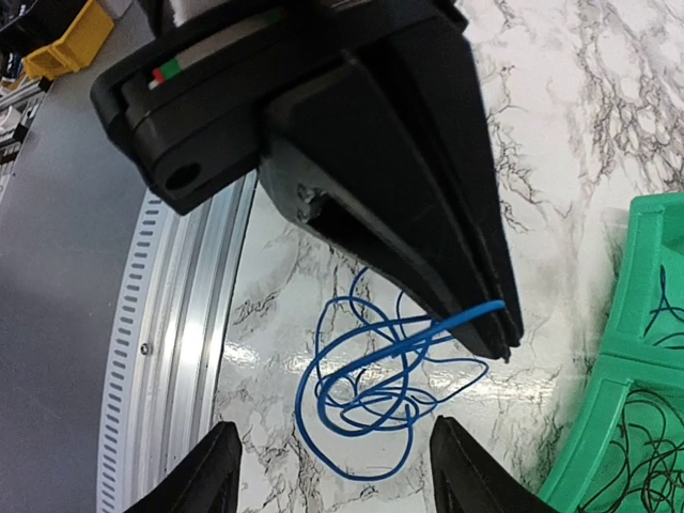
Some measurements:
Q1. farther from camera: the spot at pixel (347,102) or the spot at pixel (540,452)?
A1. The spot at pixel (540,452).

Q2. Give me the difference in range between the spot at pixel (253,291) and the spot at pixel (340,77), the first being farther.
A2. About 22.2 cm.

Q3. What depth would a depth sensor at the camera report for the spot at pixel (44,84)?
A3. About 47.8 cm.

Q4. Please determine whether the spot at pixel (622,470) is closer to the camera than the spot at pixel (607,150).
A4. Yep.

